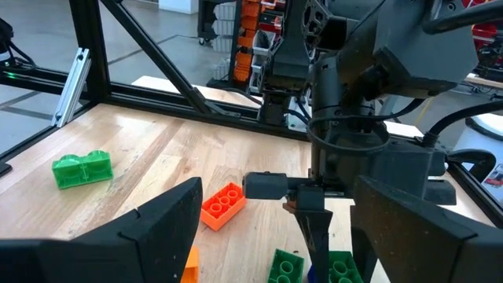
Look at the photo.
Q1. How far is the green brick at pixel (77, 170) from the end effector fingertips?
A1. about 31.8 cm

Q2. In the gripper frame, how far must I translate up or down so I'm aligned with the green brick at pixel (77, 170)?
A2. 9.0 cm down

